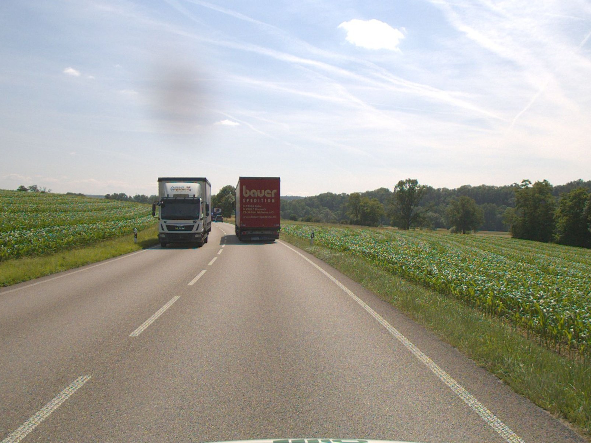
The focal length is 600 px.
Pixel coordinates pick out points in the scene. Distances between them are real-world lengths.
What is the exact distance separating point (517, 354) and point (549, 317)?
7107 mm

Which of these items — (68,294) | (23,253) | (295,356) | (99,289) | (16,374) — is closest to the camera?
(16,374)

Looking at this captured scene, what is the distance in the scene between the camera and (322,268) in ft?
60.1

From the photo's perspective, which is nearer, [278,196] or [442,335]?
[442,335]

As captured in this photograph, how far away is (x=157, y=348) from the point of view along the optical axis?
7.07 metres

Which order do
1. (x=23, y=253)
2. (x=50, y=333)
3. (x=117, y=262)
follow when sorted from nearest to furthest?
(x=50, y=333)
(x=117, y=262)
(x=23, y=253)

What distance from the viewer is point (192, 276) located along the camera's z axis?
15.9 metres

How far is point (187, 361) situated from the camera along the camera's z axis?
20.9ft

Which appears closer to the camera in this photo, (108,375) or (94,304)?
(108,375)

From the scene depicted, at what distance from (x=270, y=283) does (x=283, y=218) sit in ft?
74.4

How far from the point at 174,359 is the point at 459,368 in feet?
10.1

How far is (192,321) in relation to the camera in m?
8.86

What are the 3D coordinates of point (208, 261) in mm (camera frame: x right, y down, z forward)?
(-3148, 1374, 21444)

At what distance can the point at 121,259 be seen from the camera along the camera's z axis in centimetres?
2216

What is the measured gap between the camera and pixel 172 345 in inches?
285

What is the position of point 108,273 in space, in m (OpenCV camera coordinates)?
(-5.20, 1.38, 16.57)

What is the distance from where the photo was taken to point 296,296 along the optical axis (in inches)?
465

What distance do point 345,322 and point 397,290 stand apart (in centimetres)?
329

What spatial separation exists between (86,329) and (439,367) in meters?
4.83

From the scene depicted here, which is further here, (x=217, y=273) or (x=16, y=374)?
(x=217, y=273)

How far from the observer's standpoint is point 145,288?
13.1 m

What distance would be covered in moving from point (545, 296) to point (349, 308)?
22.6 ft

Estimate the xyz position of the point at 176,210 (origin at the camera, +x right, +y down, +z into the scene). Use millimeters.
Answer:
(-6591, -551, 32888)
